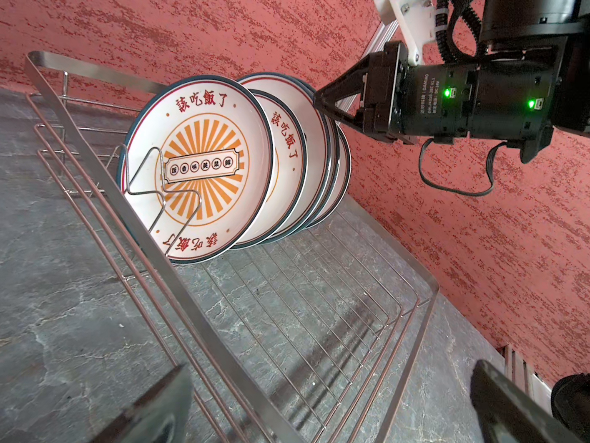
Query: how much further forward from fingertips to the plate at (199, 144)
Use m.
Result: Close to 0.236 meters.
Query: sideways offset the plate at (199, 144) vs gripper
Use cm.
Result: Estimate: 13.4 centimeters to the left.
